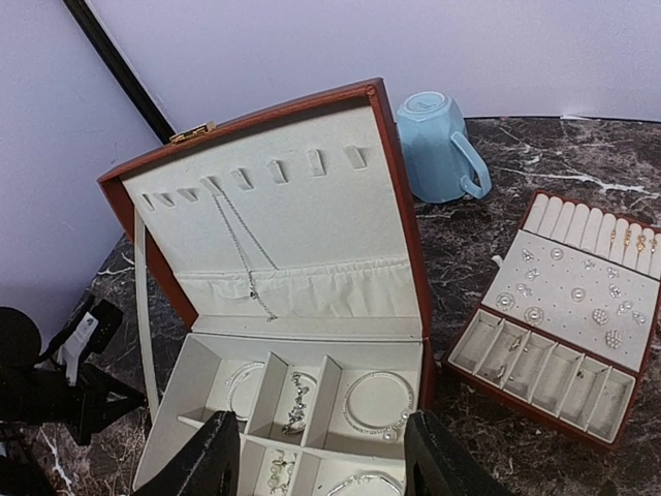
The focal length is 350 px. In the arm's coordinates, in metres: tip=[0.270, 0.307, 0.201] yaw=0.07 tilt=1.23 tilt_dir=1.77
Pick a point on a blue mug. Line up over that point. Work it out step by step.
Blue mug: at (444, 165)
Going straight down, the gripper lands at: (413, 479)
Gap right in the image ≈ 0.089 m
Gap up in the image ≈ 0.279 m
Image right, in the arm's axes = (cos(yaw), sin(yaw)) = (cos(0.07), sin(0.07)) = (0.998, 0.070)
Image up, in the arm's axes = (-sin(yaw), cos(yaw)) = (-0.070, 0.998)
Move = gap right × image right + gap up × image up = 0.089 × (0.998, 0.070) + 0.279 × (-0.070, 0.998) = (0.069, 0.285) m
Goal = tip + move = (0.270, 0.307) + (0.069, 0.285) = (0.339, 0.592) m
Distance to move = √(0.069² + 0.285²) = 0.293 m
Already lined up (within 0.02 m)? 0.293 ≥ 0.02, so no
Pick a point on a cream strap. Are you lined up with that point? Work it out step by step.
Cream strap: at (140, 255)
Going straight down, the gripper lands at: (413, 479)
Gap right in the image ≈ -0.184 m
Gap up in the image ≈ 0.163 m
Image right, in the arm's axes = (cos(yaw), sin(yaw)) = (cos(0.07), sin(0.07)) = (0.998, 0.070)
Image up, in the arm's axes = (-sin(yaw), cos(yaw)) = (-0.070, 0.998)
Move = gap right × image right + gap up × image up = -0.184 × (0.998, 0.070) + 0.163 × (-0.070, 0.998) = (-0.195, 0.150) m
Goal = tip + move = (0.270, 0.307) + (-0.195, 0.150) = (0.075, 0.457) m
Distance to move = √((-0.195)² + 0.150²) = 0.246 m
Lined up (within 0.02 m)? 0.246 ≥ 0.02, so no
